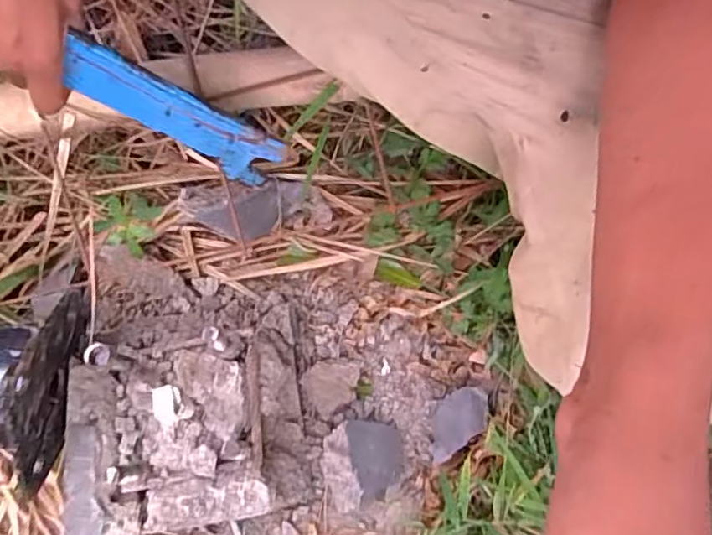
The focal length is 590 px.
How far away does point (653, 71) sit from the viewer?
0.26 meters

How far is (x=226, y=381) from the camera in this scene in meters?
0.56

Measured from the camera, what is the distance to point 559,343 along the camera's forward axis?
0.47 meters

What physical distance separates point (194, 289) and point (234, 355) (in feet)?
0.40

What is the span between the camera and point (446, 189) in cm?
69.1

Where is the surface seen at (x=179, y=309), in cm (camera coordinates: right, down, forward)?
(-19.6, 4.6, 65.6)

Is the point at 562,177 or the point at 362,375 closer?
the point at 562,177

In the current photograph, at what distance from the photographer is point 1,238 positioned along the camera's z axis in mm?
668

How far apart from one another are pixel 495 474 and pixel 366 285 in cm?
25.2

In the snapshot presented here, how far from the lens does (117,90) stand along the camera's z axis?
473 millimetres

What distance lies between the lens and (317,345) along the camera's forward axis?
2.175 ft

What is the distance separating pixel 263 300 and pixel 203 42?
29.7cm

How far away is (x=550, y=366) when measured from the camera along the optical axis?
48.9 cm

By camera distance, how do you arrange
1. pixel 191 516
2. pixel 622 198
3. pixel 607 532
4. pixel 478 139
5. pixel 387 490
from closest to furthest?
pixel 607 532, pixel 622 198, pixel 478 139, pixel 191 516, pixel 387 490

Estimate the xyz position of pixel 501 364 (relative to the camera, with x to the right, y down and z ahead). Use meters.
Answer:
(0.168, 0.112, 0.681)

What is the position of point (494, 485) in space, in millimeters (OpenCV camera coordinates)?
(149, 233, 634)

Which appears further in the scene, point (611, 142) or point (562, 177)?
point (562, 177)

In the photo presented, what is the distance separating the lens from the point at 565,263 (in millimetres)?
407

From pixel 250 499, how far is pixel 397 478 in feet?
0.58

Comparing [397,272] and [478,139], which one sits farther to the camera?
[397,272]

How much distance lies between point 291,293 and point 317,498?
0.731 ft

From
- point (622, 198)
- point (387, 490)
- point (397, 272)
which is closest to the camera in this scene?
point (622, 198)

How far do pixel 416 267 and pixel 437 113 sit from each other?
1.059ft
